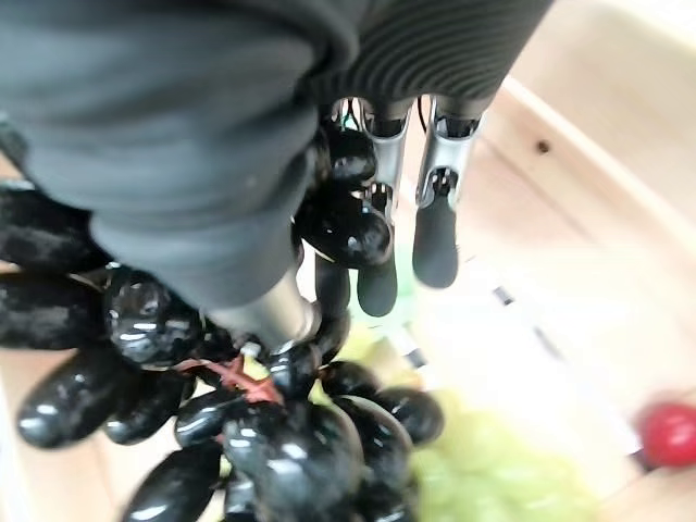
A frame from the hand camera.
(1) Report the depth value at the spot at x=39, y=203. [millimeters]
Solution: about 99 mm
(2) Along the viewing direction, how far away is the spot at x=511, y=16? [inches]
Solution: about 3.8 in
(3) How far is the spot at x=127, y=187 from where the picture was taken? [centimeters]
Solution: about 6.6 cm
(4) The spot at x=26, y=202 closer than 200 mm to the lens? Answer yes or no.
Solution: yes
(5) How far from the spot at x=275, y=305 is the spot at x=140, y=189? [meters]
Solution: about 0.049 m
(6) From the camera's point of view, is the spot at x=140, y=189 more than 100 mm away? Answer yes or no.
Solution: no
